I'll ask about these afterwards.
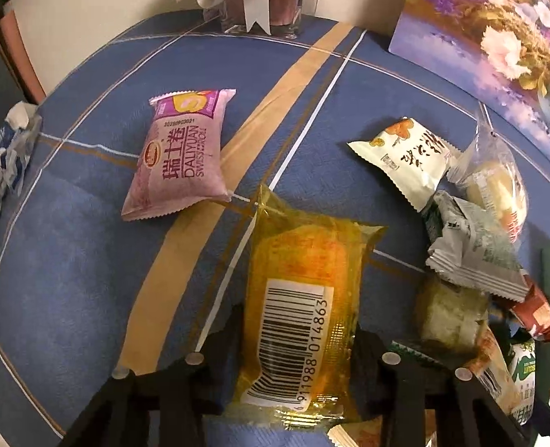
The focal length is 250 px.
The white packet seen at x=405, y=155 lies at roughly 150 mm from the camera.
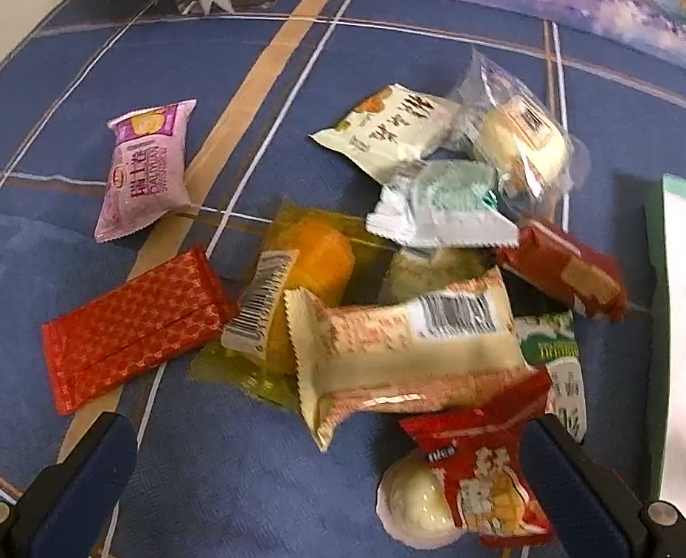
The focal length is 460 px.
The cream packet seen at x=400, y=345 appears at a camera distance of 168 mm.
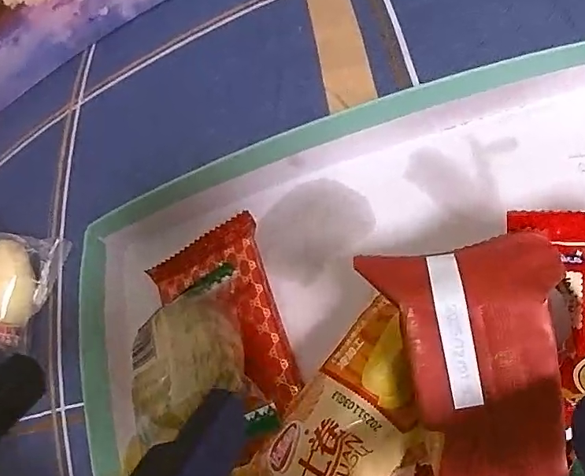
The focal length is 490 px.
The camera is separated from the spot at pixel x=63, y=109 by 348 mm.
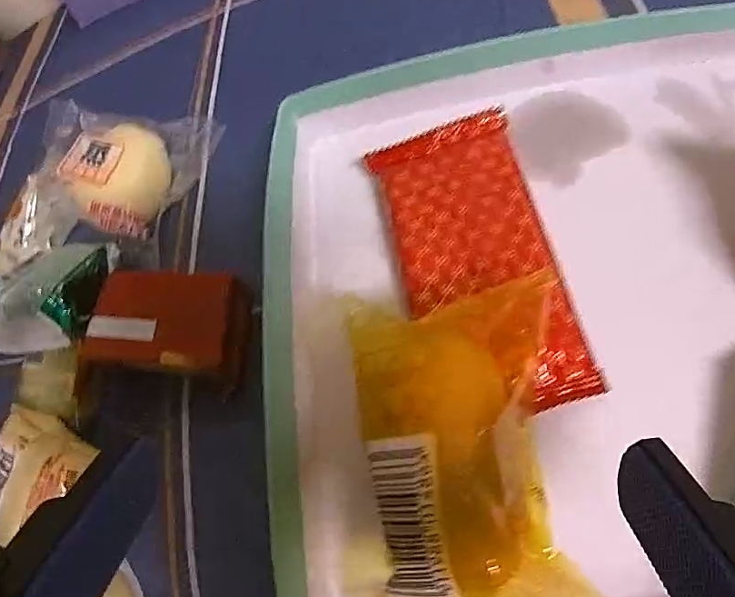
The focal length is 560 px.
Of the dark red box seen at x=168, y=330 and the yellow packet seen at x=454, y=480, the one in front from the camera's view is the yellow packet.
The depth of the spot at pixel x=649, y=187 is 189 mm.
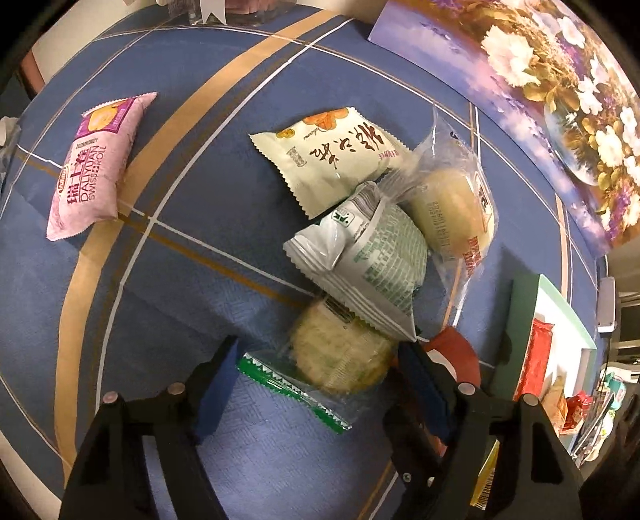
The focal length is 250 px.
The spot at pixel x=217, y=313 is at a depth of 114 mm.
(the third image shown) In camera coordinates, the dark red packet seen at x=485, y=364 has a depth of 114 mm.
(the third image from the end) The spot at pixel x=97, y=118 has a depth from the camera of 320 mm.
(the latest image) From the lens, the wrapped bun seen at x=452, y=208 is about 111 mm away.
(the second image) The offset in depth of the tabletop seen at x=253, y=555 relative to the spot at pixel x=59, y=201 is -98 mm.
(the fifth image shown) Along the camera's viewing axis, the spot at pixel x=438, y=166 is 109 mm out.
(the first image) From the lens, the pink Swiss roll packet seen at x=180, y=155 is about 125 mm away.
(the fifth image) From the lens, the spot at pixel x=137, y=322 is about 103 mm away.
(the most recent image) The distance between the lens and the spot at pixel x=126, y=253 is 107 mm.
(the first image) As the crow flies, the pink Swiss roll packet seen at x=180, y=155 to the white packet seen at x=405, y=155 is 141 mm.
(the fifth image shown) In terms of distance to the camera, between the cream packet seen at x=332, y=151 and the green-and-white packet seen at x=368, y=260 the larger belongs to the cream packet.
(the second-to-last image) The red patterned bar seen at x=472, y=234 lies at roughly 193 mm from the camera.
